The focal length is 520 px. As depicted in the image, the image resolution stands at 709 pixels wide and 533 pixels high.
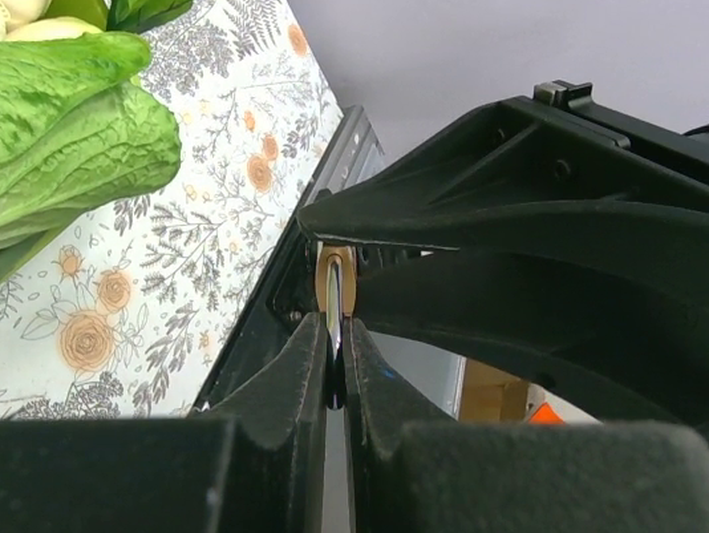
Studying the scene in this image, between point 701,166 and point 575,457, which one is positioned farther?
point 701,166

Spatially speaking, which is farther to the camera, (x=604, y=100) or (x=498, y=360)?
(x=604, y=100)

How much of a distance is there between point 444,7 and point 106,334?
550mm

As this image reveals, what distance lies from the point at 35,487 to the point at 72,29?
0.30m

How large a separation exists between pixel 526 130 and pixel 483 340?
0.216ft

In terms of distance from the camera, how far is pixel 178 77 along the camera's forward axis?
0.46 m

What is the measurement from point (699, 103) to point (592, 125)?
642 millimetres

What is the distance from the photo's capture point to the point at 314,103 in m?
0.67

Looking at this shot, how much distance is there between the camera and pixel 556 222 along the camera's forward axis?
132 mm

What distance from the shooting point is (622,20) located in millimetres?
611

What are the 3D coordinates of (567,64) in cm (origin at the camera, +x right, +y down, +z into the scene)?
(27.1, -25.7, 66.4)

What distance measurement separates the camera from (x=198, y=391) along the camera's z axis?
42.9 centimetres

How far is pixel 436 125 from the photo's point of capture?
779mm

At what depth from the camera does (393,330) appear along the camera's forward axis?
0.17m

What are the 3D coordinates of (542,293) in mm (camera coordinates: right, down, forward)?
(63, 9, 176)

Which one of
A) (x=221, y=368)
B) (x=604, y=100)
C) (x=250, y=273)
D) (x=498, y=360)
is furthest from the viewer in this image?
(x=604, y=100)

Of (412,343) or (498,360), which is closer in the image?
(498,360)

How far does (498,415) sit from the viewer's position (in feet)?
7.04

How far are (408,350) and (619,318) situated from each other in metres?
0.68

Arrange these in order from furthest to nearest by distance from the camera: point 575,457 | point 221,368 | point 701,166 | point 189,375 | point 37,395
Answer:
1. point 221,368
2. point 189,375
3. point 37,395
4. point 701,166
5. point 575,457

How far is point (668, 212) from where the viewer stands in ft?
0.39

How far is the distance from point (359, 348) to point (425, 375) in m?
0.79

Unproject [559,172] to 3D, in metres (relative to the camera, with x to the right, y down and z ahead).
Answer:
(0.061, -0.028, 0.155)
